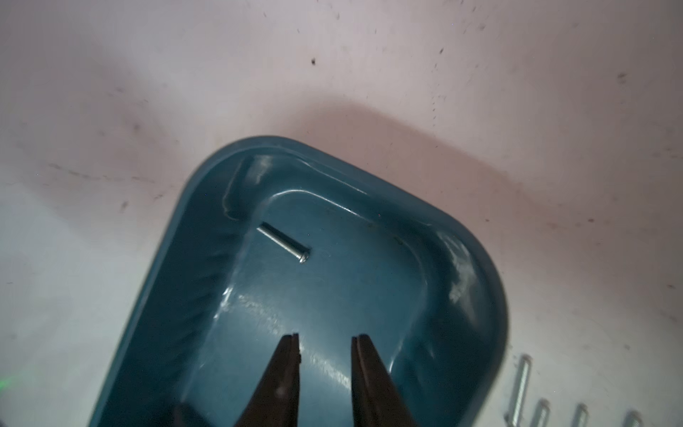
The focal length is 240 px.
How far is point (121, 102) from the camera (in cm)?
19.8
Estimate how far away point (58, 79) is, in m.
0.207
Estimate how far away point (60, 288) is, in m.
0.206
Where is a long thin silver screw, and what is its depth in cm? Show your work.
Pixel: (292, 246)
Edge pixels: (261, 223), (307, 258)
Apparent size = √((307 − 261)² + (258 − 223)²) = 58 px
Real size ≈ 4.2 cm
Depth = focal length × real size / apparent size = 240 × 4.2 / 58 = 17.4 cm
